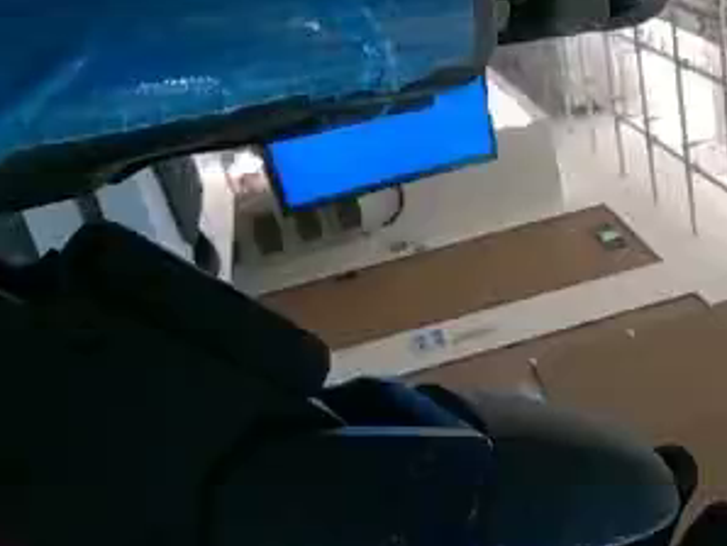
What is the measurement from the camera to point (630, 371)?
358.0 cm

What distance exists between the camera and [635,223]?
475.7 cm

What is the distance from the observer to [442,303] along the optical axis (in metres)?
4.46

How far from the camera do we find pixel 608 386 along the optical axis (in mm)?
3536

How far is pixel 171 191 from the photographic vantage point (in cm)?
124.7

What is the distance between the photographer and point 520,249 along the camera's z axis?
4.73 m

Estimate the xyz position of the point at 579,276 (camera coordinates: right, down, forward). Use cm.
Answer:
(101.5, 1.6, 439.9)

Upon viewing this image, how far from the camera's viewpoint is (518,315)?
4221 mm

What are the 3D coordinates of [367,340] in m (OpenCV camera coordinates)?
(0.029, 0.298, 4.334)

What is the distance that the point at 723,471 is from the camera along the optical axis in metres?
2.97

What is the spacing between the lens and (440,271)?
4.72 metres

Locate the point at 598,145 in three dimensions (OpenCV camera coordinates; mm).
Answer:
(1371, -746, 5430)

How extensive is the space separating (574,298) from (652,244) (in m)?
0.59
